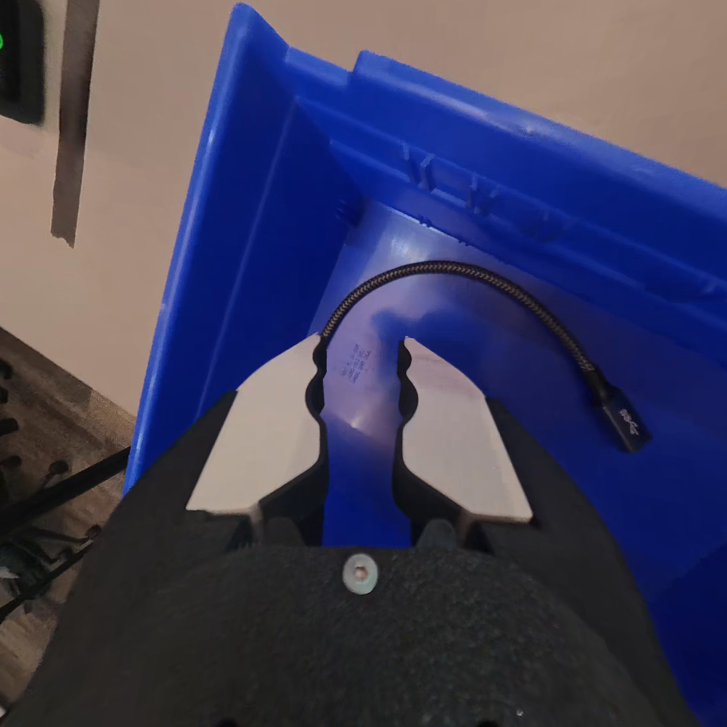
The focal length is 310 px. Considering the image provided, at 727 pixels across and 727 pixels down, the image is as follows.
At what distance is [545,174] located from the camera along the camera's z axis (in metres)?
0.07

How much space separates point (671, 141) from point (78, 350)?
41.6 centimetres

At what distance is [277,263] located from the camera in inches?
5.38

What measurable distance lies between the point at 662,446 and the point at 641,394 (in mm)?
31

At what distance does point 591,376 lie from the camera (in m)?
0.15

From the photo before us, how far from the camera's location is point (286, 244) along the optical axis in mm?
135

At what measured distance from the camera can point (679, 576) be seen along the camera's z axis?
0.567 ft

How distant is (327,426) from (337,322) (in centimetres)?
7.5

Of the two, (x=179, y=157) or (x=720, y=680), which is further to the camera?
(x=179, y=157)

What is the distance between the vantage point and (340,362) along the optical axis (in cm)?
20.0

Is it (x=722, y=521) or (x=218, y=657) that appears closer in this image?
(x=218, y=657)

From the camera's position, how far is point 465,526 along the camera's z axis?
0.06 m

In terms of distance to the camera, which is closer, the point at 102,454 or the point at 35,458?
the point at 102,454

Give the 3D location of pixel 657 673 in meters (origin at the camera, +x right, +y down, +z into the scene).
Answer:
(0.042, 0.044, 0.043)

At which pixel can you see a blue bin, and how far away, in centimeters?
(256, 244), 11.9 centimeters

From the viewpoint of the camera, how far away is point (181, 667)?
40mm

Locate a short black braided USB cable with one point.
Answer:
(445,269)

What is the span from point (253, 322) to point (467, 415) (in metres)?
0.11

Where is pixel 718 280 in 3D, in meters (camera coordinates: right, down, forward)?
(0.094, -0.022, 0.081)
